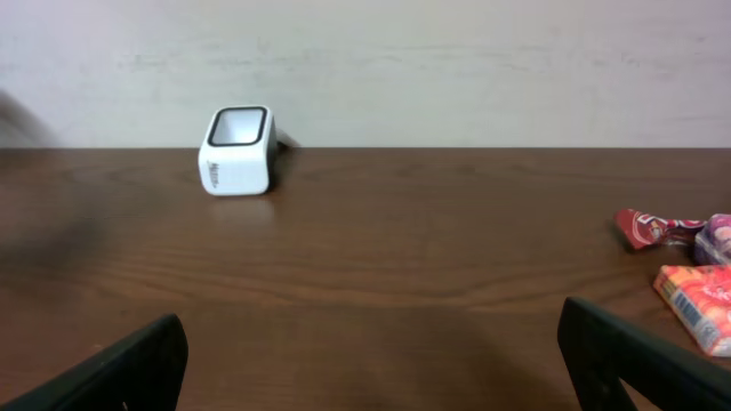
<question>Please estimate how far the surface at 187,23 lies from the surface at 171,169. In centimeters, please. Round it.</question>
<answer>About 22 cm</answer>
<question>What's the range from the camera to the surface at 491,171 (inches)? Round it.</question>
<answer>About 21 in</answer>
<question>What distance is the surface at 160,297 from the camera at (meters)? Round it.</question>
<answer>About 0.34 m</answer>
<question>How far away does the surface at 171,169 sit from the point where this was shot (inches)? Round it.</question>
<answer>About 23 in</answer>
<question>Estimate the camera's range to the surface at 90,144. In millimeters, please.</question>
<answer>About 661 mm</answer>
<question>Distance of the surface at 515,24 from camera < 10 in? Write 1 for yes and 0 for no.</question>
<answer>0</answer>
